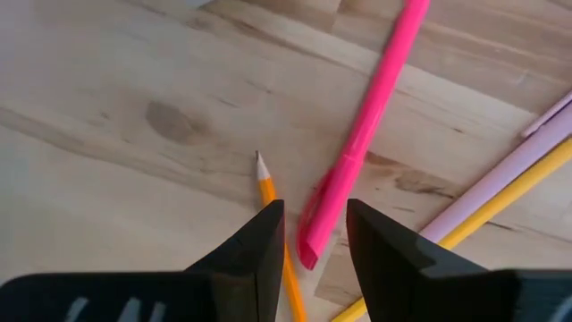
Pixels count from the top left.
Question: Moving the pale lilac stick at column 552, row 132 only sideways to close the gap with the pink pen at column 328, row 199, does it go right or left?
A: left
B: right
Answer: A: left

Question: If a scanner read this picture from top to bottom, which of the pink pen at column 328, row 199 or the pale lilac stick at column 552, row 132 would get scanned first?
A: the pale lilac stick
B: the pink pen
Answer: A: the pale lilac stick

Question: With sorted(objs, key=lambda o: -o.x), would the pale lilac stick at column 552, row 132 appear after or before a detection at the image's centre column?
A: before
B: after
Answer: A: before

